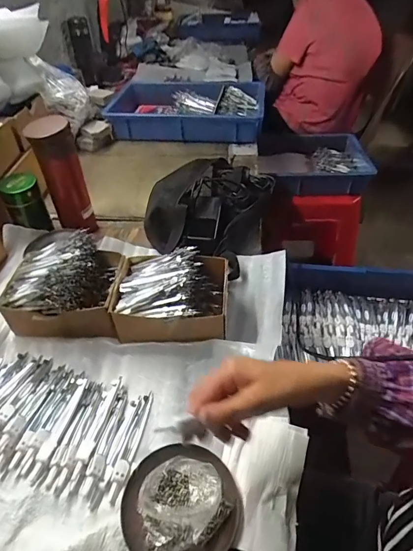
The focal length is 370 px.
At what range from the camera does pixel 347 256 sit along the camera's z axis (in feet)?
5.253

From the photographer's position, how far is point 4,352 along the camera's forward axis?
544 millimetres

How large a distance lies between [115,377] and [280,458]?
23.5cm

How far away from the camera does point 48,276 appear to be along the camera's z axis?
49.5 cm

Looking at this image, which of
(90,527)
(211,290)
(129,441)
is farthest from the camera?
(211,290)

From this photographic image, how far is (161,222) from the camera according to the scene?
0.668m

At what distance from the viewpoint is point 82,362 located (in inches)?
20.42

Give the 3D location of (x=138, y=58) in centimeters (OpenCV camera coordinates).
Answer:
(-27.4, -88.1, 151.4)

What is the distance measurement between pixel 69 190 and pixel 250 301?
38.2cm

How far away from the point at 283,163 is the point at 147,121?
51.6cm

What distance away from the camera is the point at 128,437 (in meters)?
0.438

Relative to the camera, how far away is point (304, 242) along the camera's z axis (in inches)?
59.55

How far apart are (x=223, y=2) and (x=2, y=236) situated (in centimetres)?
232.2

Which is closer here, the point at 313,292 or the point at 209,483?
the point at 209,483

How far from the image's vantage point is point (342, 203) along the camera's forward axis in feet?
3.680

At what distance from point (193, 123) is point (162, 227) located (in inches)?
16.26

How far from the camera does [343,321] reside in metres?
0.715

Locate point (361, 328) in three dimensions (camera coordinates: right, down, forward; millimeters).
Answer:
(297, 101, 715)

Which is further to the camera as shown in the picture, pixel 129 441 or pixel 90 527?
pixel 129 441

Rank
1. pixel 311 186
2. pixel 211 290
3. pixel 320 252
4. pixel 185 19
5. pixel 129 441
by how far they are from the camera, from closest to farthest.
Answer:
pixel 129 441 < pixel 211 290 < pixel 311 186 < pixel 320 252 < pixel 185 19

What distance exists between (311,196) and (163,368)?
2.552ft

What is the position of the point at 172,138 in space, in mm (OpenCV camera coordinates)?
(-90, -364, 995)
